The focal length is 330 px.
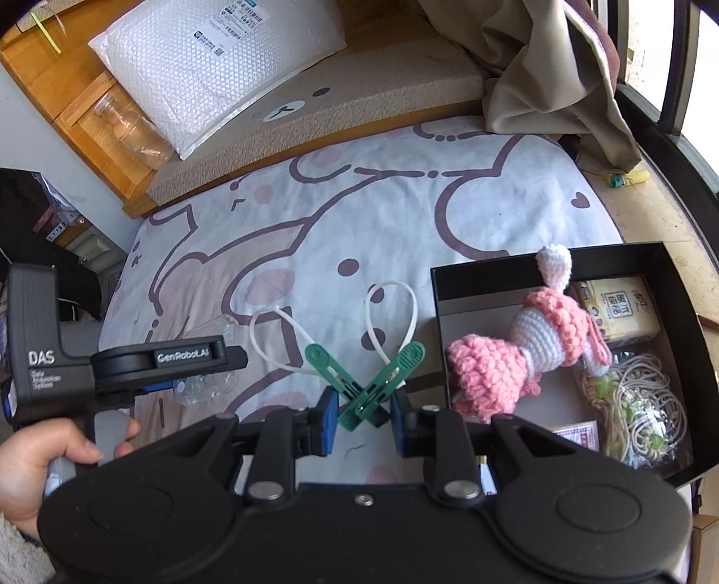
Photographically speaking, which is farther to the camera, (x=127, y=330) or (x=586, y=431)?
(x=127, y=330)

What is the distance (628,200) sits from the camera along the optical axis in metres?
0.33

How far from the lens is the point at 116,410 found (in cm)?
16.4

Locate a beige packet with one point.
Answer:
(616, 310)

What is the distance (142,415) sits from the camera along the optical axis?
1.038 ft

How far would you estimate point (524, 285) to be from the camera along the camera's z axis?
0.771 feet

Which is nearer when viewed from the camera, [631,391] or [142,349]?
[142,349]

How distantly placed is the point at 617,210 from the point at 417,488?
0.45 metres

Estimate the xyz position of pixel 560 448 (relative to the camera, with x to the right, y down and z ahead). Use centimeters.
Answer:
(4.7, 3.3, 6.6)

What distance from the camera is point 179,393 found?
0.834ft

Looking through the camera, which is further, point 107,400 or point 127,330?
point 127,330

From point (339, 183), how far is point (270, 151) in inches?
5.31

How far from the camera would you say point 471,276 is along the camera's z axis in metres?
0.22

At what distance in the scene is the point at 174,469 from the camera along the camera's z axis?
0.06 meters

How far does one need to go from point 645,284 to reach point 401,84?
0.37 meters

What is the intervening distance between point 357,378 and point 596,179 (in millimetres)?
415

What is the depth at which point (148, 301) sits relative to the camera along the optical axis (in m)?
0.41

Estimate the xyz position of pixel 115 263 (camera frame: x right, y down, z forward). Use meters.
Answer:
(-0.675, -0.128, 0.706)
